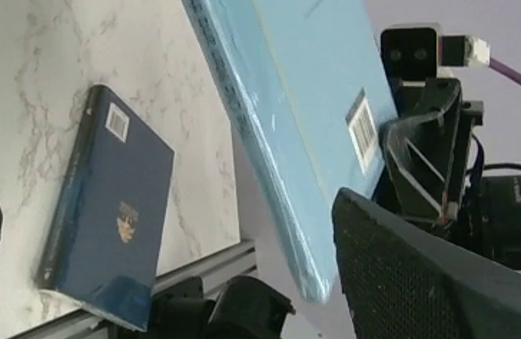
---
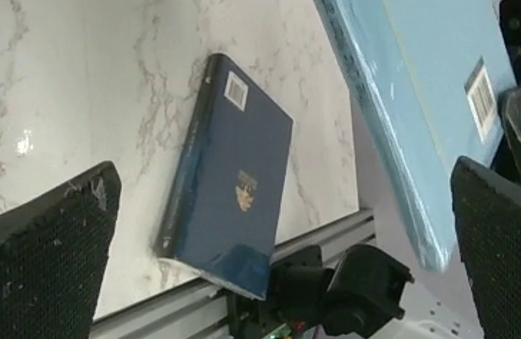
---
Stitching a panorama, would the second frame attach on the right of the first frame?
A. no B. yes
A
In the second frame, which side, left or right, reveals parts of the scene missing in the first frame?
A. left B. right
A
